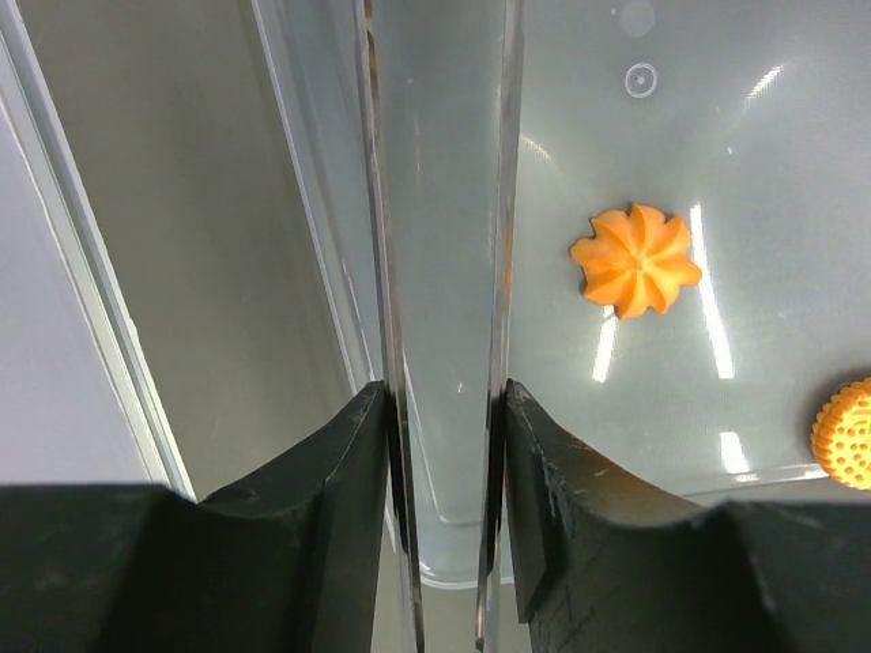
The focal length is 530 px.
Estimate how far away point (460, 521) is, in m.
0.240
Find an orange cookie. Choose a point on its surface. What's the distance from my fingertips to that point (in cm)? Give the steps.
Where the fingertips would meet: pixel (445, 395), depth ~ 14.9 cm
Orange cookie: pixel (841, 427), depth ~ 20.4 cm
Forward = object depth - fingertip depth = 20.4 - 14.9 = 5.5 cm
Right of the fingertips ~ 15.4 cm
Down from the fingertips ~ 2.0 cm
Straight-line distance = sqrt(forward**2 + right**2 + down**2) = sqrt(5.5**2 + 15.4**2 + 2.0**2) = 16.5 cm
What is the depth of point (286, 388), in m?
0.225
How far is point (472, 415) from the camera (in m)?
0.224
